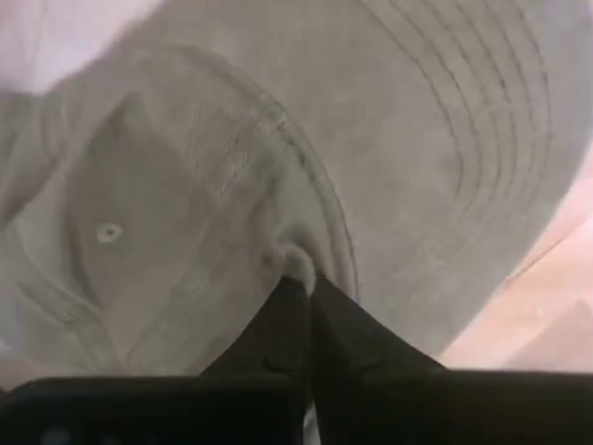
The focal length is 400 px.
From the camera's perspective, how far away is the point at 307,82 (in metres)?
0.17

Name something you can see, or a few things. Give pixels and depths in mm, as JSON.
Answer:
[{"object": "brim", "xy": [429, 186], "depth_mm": 208}]

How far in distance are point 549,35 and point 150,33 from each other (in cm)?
18.3

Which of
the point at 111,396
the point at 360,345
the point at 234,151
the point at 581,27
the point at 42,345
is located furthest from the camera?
the point at 581,27

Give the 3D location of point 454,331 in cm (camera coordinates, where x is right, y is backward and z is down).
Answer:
(9.1, -24.0, 6.4)

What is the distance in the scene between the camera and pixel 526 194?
22.6cm

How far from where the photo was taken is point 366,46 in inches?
6.72

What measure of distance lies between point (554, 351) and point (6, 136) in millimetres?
326

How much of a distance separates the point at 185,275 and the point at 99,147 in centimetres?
6.1

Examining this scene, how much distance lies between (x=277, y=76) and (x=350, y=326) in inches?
4.59

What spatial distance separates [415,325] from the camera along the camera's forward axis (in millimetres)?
232

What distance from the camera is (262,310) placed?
0.08 metres

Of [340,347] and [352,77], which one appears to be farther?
[352,77]

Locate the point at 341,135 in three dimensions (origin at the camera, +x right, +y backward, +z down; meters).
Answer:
(0.019, -0.179, -0.038)

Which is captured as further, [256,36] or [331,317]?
[256,36]

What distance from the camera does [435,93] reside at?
19.1 cm

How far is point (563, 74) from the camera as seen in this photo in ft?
0.68

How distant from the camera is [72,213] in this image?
0.512 feet
